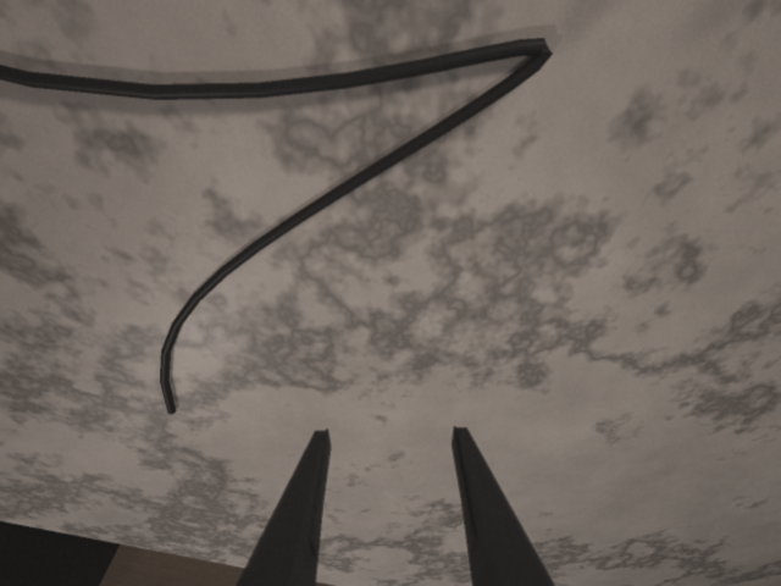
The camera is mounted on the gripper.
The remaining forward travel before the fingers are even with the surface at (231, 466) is 4 inches.
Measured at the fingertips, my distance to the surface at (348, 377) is 5 inches.
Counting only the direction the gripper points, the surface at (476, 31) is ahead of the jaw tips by 3 inches.
